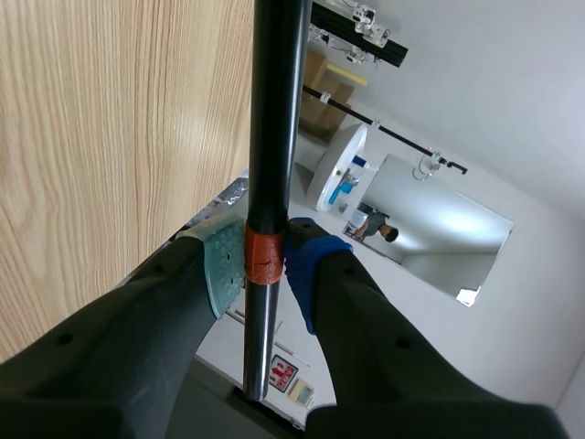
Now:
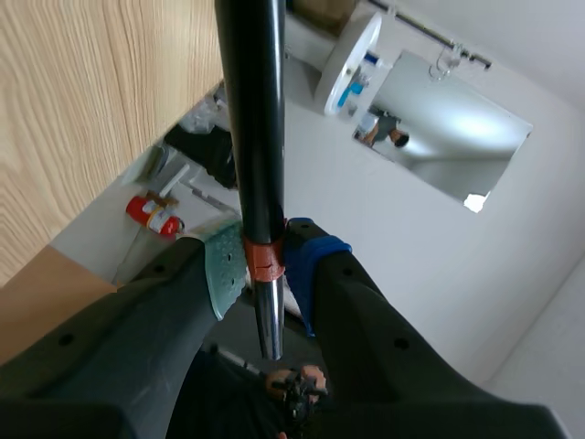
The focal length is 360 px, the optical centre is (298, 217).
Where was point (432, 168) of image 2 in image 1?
[423, 262]
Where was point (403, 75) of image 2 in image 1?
[389, 176]
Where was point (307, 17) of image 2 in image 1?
[301, 126]
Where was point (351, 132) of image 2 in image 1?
[342, 227]
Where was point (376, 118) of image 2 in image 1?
[365, 215]
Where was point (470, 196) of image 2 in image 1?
[462, 290]
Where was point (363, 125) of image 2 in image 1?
[353, 221]
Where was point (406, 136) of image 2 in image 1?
[395, 231]
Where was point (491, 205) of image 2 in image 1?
[483, 300]
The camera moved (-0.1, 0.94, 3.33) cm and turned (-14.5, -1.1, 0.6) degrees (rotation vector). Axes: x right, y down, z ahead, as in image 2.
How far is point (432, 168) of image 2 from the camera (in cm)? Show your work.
Match in image 1: (423, 262)
Lens distortion: small
Without the rotation = (423, 262) rotated by (14.5, 1.1, -0.6) degrees = (431, 169)
Disparity in x = 431 - 432 = -1 px, too small to triangulate
Estimated depth ≈ 222.5 cm
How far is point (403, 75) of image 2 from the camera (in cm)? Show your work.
Match in image 1: (389, 176)
Lens distortion: small
Without the rotation = (389, 176) rotated by (14.5, 1.1, -0.6) degrees = (402, 77)
Disparity in y = 77 - 75 = 2 px, too small to triangulate
Estimated depth ≈ 215.5 cm
